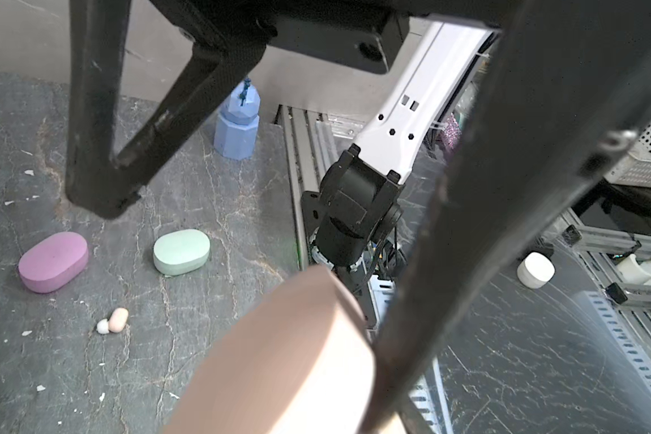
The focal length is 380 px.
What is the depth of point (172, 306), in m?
0.389
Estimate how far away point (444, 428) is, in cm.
38.8
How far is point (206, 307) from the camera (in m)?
0.400
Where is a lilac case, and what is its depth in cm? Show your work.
Location: (56, 259)
Endpoints: (41, 241), (68, 282)
Size in pixels = sqrt((68 - 41)^2 + (282 - 241)^2) = 49 px
Actual size: about 4.5 cm
Depth = focal length * actual size / size in pixels = 380 * 4.5 / 49 = 34.9 cm
